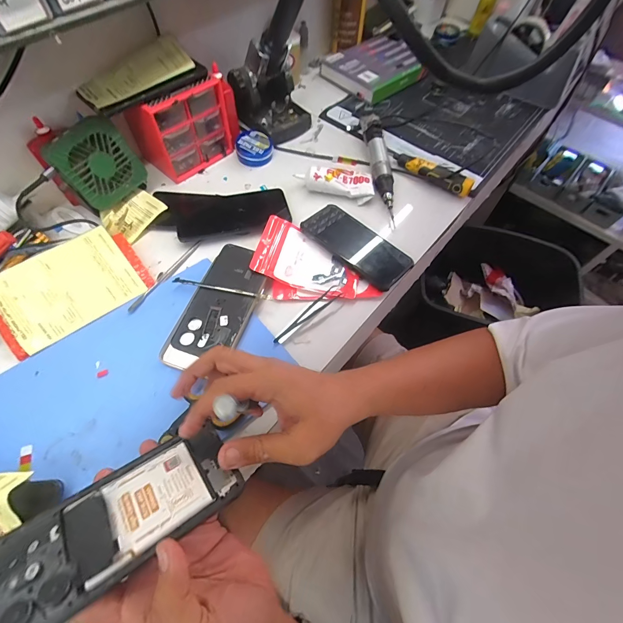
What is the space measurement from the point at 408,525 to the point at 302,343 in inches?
8.90

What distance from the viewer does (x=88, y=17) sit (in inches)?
13.39

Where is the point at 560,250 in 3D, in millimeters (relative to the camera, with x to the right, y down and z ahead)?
(718, -175, 958)

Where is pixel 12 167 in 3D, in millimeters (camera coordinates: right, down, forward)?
(-397, -192, 440)

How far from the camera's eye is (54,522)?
0.240 meters

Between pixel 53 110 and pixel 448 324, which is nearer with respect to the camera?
pixel 53 110

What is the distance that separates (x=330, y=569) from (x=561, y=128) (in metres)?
1.803

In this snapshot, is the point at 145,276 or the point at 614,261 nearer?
the point at 145,276

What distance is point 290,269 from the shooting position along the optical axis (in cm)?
46.7

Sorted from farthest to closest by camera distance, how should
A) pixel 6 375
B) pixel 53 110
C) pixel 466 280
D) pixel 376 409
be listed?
1. pixel 466 280
2. pixel 53 110
3. pixel 6 375
4. pixel 376 409

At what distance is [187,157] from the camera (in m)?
0.544

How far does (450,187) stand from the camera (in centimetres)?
54.7

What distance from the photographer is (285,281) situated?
1.490 feet

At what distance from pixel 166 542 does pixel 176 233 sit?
0.390 metres

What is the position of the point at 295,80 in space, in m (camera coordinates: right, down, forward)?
(-0.034, -0.501, 0.719)

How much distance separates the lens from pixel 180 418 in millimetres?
350

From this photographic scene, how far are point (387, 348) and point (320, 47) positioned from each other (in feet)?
2.376

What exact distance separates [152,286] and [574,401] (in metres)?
0.469

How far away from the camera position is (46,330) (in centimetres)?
40.2

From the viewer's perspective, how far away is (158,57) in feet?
1.561

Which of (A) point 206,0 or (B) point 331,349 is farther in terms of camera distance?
(A) point 206,0

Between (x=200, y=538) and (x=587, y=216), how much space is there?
1.559 metres

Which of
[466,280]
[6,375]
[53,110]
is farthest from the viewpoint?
[466,280]
